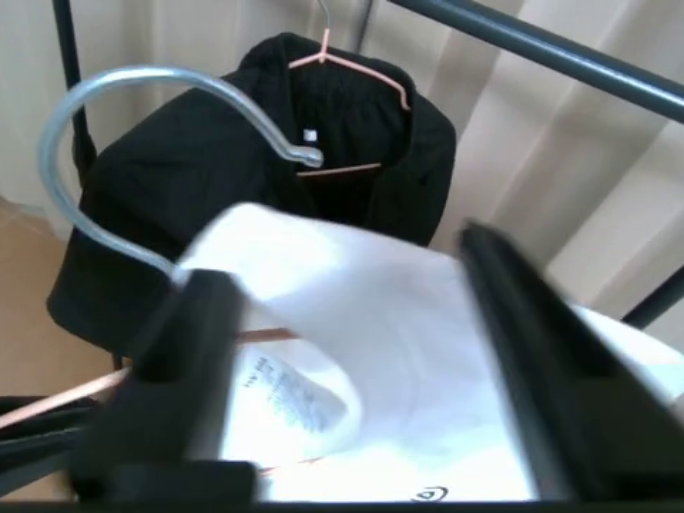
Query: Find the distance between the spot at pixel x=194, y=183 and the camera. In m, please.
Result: around 0.473 meters
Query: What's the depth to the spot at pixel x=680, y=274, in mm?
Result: around 429 millimeters
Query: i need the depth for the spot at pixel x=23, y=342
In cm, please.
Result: around 132.5 centimeters
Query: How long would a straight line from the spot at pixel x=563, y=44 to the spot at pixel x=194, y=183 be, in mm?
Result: around 351 millimeters
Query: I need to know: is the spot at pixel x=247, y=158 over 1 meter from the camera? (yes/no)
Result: no
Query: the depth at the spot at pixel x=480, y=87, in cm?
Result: around 64.3 centimeters
